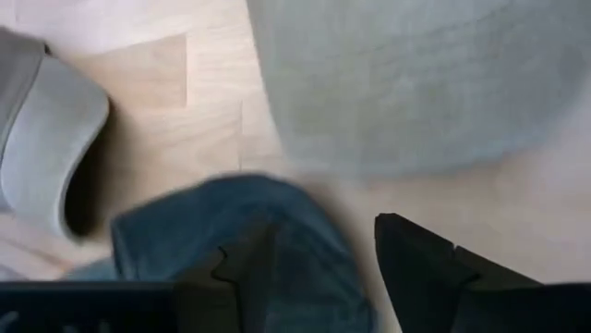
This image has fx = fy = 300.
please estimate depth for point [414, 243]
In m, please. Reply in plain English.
About 0.076 metres from the camera.
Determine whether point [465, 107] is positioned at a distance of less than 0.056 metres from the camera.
no
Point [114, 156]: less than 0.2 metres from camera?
no
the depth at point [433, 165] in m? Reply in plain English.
It's 0.131 metres away.
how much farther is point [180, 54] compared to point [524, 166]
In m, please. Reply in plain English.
Just about 0.086 metres.
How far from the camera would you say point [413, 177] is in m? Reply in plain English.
Around 0.135 metres.
